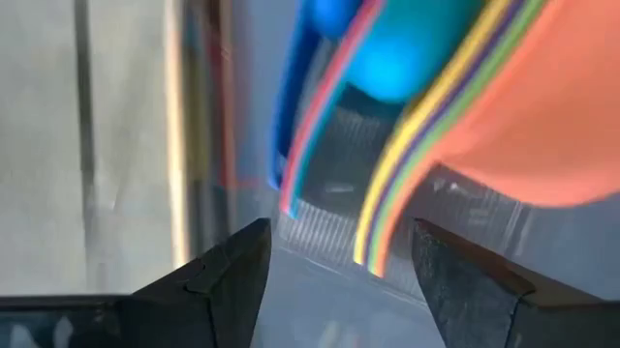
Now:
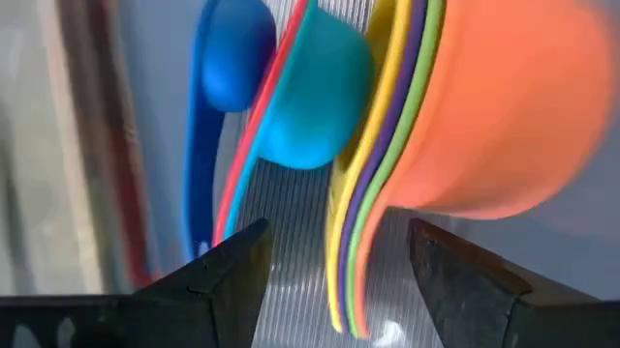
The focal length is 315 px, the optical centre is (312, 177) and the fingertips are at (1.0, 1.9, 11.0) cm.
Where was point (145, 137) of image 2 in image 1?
[239, 55]
